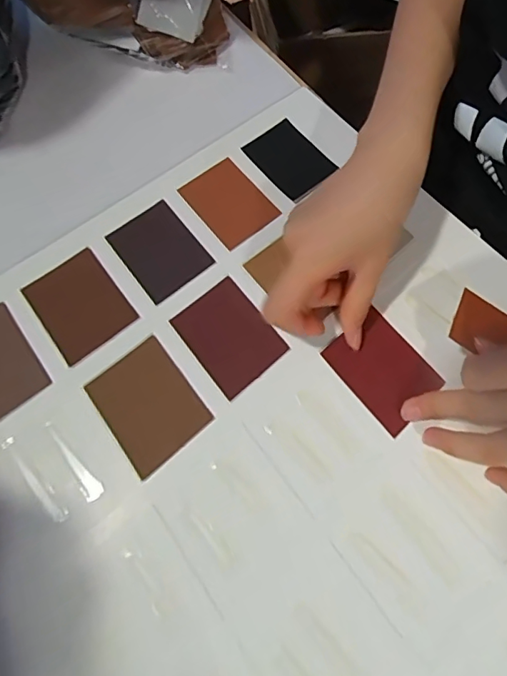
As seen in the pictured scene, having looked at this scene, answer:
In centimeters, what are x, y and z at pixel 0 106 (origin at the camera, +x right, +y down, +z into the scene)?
(-20.3, -19.2, 40.3)

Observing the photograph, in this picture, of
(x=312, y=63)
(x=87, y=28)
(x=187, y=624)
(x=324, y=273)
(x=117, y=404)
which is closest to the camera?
(x=324, y=273)

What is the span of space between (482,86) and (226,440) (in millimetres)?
293

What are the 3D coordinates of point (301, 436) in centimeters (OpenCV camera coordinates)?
(3.2, 5.2, 31.6)

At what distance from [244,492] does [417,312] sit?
0.149 m

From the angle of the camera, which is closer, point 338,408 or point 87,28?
point 338,408

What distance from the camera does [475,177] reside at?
33.7 cm

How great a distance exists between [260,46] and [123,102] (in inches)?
5.20

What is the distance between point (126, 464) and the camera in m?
0.329

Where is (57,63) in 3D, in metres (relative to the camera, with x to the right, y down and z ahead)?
(-0.170, -0.240, 0.412)

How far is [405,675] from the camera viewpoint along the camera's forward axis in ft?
0.920

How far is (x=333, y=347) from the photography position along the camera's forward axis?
0.327m

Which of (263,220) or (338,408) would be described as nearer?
(338,408)

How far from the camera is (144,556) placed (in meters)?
0.315

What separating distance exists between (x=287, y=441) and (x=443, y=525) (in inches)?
3.85

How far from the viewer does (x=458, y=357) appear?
305 mm

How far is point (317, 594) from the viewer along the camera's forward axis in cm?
29.5

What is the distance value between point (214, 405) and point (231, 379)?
0.68 inches

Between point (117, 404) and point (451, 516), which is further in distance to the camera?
point (117, 404)

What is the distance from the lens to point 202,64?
0.408 metres

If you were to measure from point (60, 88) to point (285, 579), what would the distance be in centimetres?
39.7

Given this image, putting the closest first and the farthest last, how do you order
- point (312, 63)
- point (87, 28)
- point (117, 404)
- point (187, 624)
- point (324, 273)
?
point (324, 273), point (187, 624), point (117, 404), point (87, 28), point (312, 63)

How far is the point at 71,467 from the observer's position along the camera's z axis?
1.086 feet
